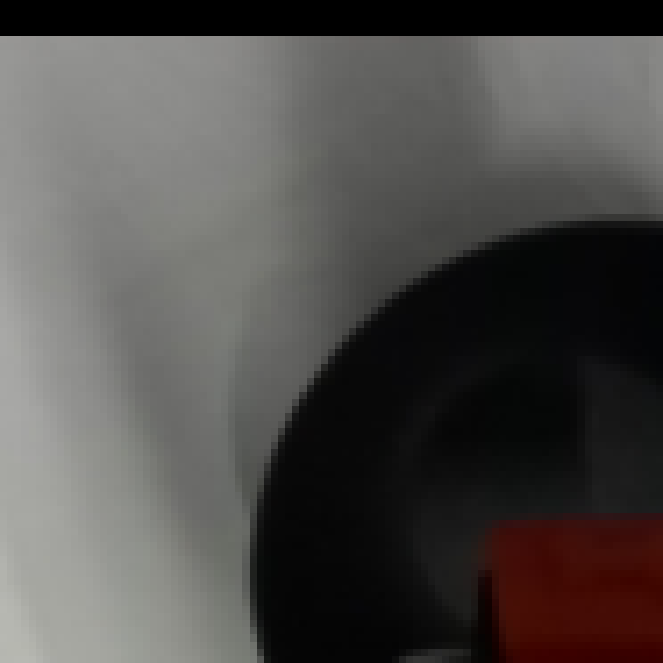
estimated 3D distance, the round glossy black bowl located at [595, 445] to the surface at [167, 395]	127 mm.
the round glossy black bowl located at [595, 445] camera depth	249 mm.
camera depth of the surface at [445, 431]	253 mm.
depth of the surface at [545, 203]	250 mm.
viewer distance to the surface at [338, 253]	256 mm.
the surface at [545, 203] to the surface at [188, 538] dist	145 mm.
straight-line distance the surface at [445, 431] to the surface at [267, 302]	63 mm.
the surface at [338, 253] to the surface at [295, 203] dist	17 mm.
